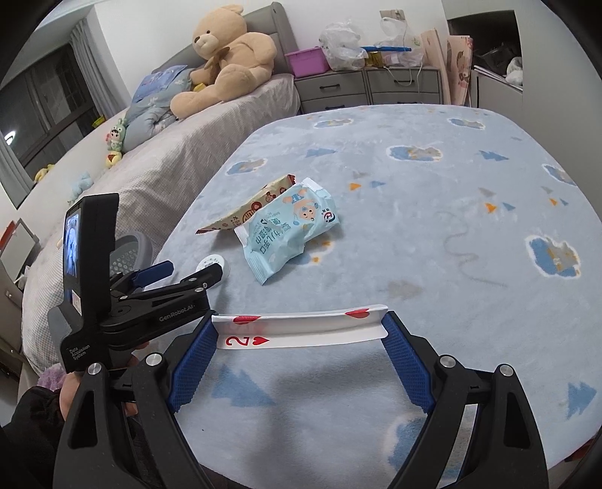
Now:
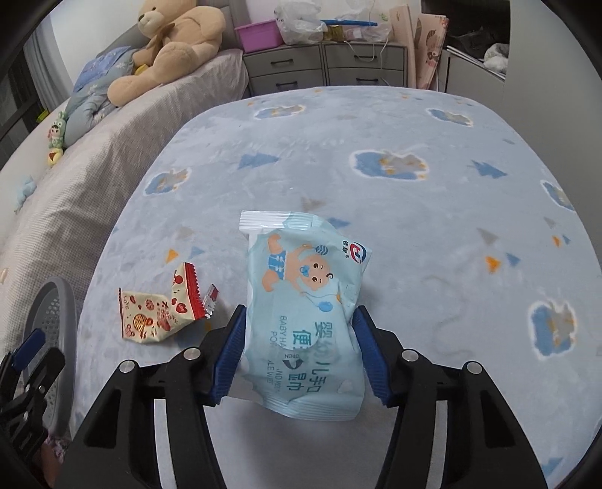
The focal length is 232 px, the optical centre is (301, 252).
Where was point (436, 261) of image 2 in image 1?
[444, 203]
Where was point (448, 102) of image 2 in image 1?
[467, 113]
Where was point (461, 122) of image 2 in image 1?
[475, 126]
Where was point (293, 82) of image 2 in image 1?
[340, 106]
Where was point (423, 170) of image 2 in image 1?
[438, 156]
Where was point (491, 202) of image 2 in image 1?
[491, 174]
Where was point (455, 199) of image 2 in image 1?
[461, 172]
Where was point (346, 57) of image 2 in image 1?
[387, 82]
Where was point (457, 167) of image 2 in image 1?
[465, 154]
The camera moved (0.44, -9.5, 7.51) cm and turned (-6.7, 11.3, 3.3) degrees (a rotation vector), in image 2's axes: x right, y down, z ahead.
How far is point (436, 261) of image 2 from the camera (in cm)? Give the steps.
Same point in image 1: (444, 203)
Lens distortion: too large to triangulate
Depth ≈ 15.8 cm
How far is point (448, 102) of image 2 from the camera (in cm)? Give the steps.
Same point in image 1: (467, 113)
Lens distortion: too large to triangulate
Depth ≈ 31.7 cm
